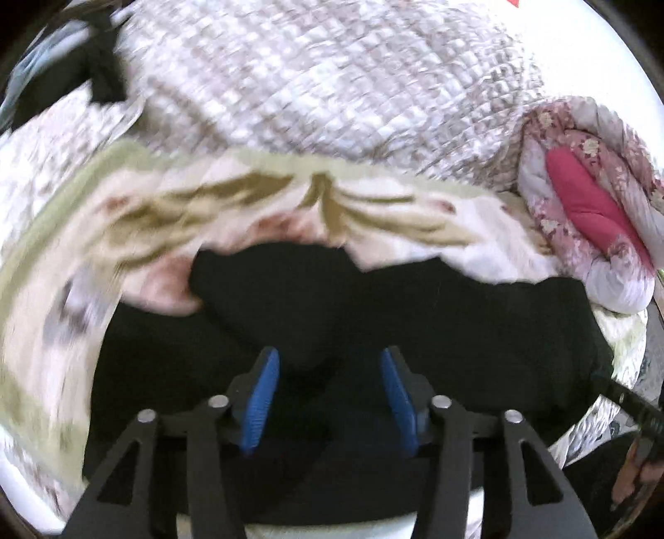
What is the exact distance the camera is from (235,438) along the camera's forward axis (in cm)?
6.2

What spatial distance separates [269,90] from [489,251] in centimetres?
43.7

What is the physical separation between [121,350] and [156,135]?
41.7cm

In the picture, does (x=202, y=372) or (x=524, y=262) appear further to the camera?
(x=524, y=262)

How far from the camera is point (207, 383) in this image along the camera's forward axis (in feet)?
0.49

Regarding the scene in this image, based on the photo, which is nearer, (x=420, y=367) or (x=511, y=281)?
(x=420, y=367)

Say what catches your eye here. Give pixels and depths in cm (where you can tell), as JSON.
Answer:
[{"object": "floral blanket", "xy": [124, 215], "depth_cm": 20.0}, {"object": "quilted white bedspread", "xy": [332, 82], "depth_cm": 34.4}, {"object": "rolled pink floral duvet", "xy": [589, 207]}]

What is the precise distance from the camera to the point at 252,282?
21.0 centimetres

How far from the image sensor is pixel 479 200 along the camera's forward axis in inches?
16.10

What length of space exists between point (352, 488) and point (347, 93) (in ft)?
1.71

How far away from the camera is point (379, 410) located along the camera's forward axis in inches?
6.13

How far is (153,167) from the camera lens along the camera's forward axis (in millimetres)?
314

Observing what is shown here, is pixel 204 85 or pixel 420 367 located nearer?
pixel 420 367

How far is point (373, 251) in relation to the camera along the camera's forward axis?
28.0 centimetres

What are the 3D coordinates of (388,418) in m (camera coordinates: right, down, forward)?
(0.041, 0.091, 0.152)

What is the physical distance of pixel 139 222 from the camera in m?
0.21

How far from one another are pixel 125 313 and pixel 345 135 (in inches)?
16.66

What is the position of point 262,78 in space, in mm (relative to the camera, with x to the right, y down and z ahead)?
(-112, -351, 318)
